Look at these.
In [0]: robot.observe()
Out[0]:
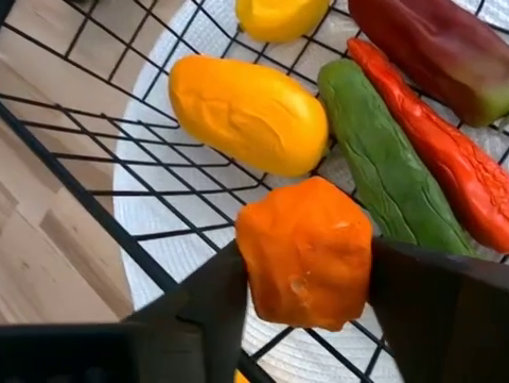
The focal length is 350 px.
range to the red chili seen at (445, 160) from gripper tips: 10 centimeters.
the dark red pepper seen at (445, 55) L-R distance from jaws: Right by 8 centimeters.
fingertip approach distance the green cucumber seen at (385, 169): 7 centimeters.
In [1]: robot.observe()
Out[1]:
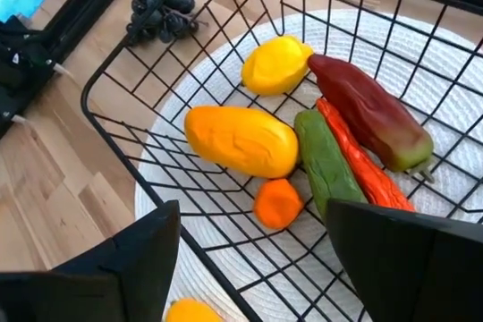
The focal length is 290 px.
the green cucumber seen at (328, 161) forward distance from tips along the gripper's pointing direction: 12 centimeters.
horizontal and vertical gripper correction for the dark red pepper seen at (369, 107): Right by 10 centimeters / up by 1 centimeter.
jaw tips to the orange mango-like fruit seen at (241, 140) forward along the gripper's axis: 14 centimeters.
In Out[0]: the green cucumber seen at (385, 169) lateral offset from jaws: Right by 5 centimeters.
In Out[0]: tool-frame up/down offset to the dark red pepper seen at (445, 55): Up by 6 centimeters.
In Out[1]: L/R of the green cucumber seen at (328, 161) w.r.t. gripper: Right.
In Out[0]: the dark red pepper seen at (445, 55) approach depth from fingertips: 10 centimeters.
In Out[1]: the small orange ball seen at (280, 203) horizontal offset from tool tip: Right by 3 centimeters.
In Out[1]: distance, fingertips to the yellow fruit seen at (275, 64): 20 centimeters.
